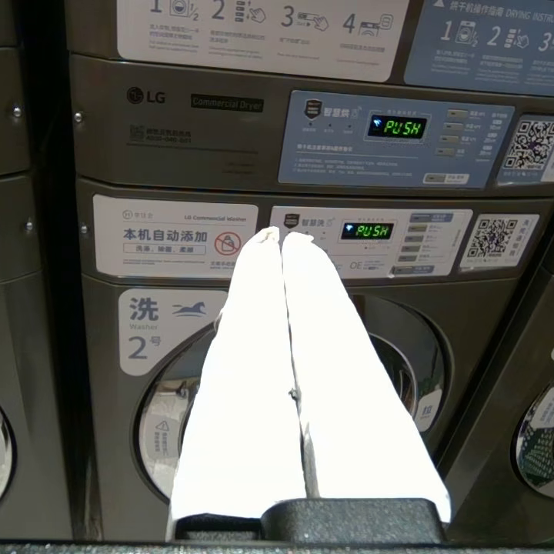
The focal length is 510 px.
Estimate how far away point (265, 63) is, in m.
0.51
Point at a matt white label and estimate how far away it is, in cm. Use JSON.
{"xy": [300, 37], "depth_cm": 50.0}
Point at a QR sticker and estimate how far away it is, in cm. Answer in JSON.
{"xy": [532, 141], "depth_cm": 62.5}
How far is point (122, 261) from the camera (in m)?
0.62
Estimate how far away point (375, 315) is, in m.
0.75
